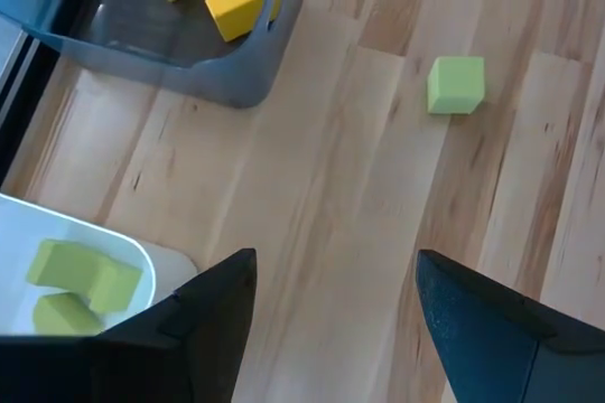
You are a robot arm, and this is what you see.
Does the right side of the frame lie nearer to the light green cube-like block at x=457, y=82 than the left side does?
Yes.
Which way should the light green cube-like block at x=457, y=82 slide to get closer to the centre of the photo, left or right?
Left.
